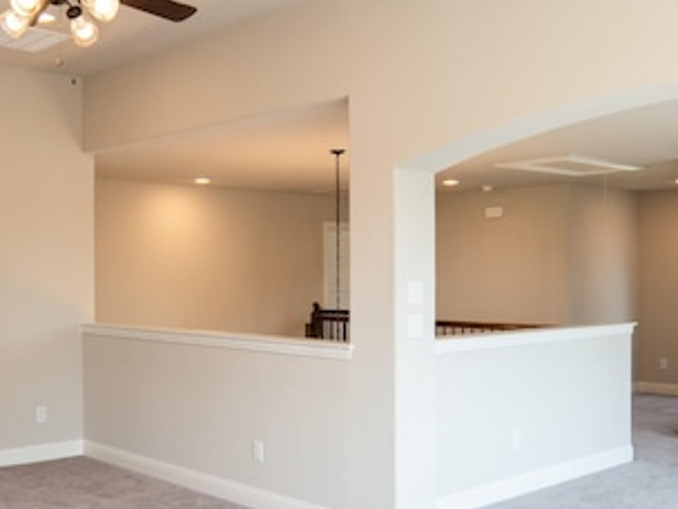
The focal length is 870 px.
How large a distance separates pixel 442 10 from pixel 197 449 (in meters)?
3.08

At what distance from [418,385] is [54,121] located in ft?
11.9

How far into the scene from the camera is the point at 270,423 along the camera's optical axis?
16.8ft

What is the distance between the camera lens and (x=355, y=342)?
15.2 feet

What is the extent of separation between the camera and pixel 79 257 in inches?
261

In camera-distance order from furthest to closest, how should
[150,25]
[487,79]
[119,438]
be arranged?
[119,438]
[150,25]
[487,79]

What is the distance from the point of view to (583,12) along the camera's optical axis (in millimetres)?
3797

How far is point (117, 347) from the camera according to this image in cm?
628

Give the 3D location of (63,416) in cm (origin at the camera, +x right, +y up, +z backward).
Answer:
(-210, -123, -647)

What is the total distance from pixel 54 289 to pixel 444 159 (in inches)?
135

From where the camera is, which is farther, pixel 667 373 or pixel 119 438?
pixel 667 373

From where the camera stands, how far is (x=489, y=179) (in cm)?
954

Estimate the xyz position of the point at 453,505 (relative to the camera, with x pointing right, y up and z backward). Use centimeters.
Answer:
(66, -146, -515)

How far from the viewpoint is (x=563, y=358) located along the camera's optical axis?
20.1ft

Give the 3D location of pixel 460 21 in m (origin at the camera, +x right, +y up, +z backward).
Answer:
(0.57, 1.10, -4.26)

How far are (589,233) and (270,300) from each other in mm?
3735

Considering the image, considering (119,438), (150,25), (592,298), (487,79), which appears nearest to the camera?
(487,79)

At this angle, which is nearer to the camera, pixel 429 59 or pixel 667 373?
pixel 429 59

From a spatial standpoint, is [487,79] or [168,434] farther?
[168,434]

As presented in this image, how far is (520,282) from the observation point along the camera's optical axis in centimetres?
1038

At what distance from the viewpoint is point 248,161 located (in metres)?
7.65

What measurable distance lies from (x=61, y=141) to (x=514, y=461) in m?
3.99

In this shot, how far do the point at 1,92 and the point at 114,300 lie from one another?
3.02 m
